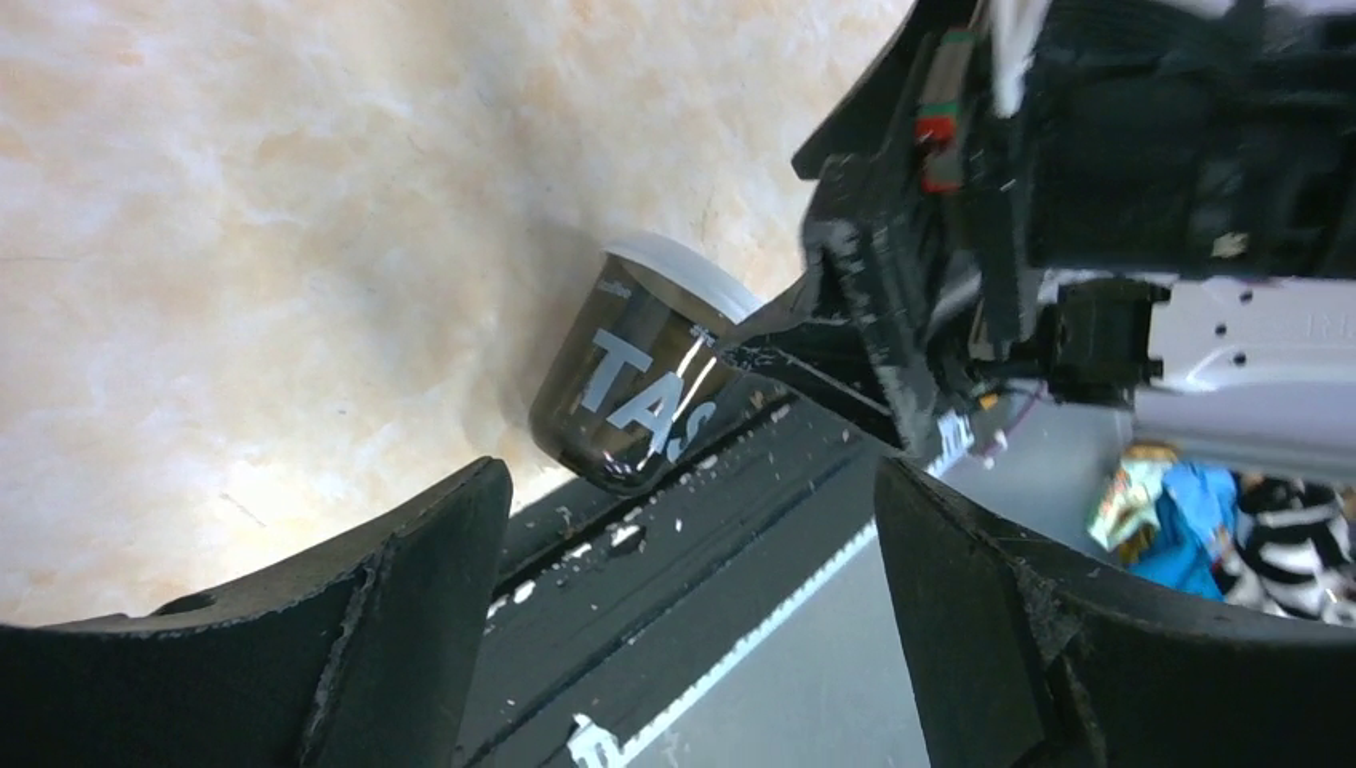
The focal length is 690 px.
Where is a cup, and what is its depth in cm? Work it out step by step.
Pixel: (637, 380)
Endpoints: (591, 483), (697, 253)
Span in the image = √((697 − 591)² + (483 − 253)²) = 253 px
True span ≈ 10.4 cm
Depth = focal length × true span ÷ span in the image = 690 × 10.4 ÷ 253 = 28.4 cm
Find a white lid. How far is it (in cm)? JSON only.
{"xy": [661, 255], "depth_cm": 27.9}
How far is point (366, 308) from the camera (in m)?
0.28
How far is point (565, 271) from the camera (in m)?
0.33
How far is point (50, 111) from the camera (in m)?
0.21
